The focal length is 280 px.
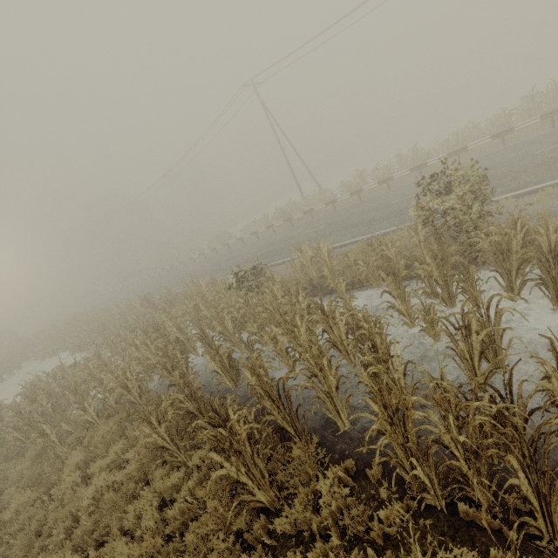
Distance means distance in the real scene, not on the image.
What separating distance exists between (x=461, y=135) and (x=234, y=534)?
21.2 meters

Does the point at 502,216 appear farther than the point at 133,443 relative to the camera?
Yes

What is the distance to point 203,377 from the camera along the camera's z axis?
31.5 feet

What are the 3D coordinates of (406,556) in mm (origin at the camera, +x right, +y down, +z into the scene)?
(1519, 3303, 3318)

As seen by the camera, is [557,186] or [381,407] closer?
[381,407]

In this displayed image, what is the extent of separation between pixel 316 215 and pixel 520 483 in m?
21.2

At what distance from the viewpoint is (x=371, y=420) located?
530 cm

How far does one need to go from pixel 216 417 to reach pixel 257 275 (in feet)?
23.9

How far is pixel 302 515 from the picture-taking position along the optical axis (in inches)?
157

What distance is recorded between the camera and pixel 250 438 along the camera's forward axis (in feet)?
16.2

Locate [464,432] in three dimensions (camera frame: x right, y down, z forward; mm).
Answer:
(2923, 2414, 4402)

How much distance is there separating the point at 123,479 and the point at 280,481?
3722 mm

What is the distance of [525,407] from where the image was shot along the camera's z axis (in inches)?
133

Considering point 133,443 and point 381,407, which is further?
point 133,443

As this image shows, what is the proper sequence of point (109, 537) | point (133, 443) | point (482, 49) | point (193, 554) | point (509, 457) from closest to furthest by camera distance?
1. point (509, 457)
2. point (193, 554)
3. point (109, 537)
4. point (133, 443)
5. point (482, 49)

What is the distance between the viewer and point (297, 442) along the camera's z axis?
501 centimetres

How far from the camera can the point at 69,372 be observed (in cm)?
1365

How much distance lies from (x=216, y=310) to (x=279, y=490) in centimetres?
694

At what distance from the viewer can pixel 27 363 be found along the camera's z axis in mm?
30781

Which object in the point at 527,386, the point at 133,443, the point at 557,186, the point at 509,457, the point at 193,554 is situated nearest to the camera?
the point at 509,457

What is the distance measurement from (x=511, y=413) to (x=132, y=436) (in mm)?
8513

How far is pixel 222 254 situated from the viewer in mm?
27453
